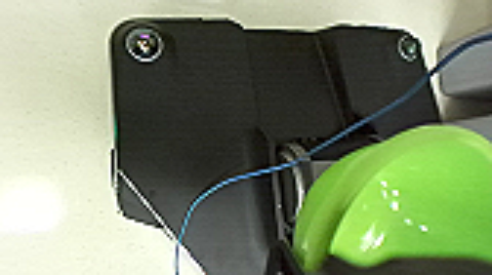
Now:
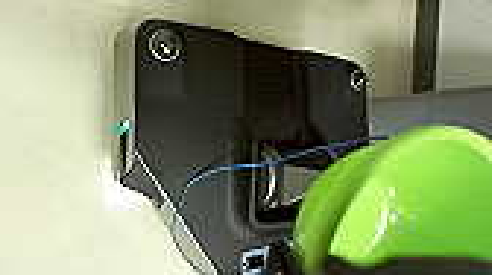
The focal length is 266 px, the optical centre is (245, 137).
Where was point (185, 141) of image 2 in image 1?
[182, 152]
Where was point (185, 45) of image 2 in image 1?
[170, 41]
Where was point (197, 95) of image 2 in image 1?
[192, 94]
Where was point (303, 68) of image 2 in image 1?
[329, 49]
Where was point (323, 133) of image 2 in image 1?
[371, 120]
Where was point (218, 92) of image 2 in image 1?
[217, 87]
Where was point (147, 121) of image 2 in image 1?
[133, 134]
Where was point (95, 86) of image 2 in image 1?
[107, 116]
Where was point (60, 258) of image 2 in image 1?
out of view
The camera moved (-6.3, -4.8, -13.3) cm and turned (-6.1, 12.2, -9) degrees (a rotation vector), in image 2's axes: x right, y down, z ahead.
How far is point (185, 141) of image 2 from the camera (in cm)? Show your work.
Same point in image 1: (182, 152)
Lens distortion: small
Without the rotation = (182, 152) rotated by (6.1, -12.2, 9) degrees = (119, 108)
Disparity in x = 119 - 185 = -66 px
Pixels from centre = 119 - 245 = -126 px
Depth = (focal length * move right - pixels from centre * move ahead) / disparity = (266 * (-6.3) - (-126) * (-13.3)) / (-66) = (-1675.8 - 1675.8) / (-66) = -3351.6 / (-66) = 50.8 cm
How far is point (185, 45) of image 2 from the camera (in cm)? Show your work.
Same point in image 1: (170, 41)
Lens distortion: small
Without the rotation = (170, 41) rotated by (6.1, -12.2, 9) degrees = (120, -19)
Disparity in x = 120 - 185 = -65 px
Pixels from centre = 120 - 245 = -125 px
Depth = (focal length * move right - pixels from centre * move ahead) / disparity = (266 * (-6.3) - (-125) * (-13.3)) / (-65) = (-1675.8 - 1662.5) / (-65) = -3338.3 / (-65) = 51.4 cm
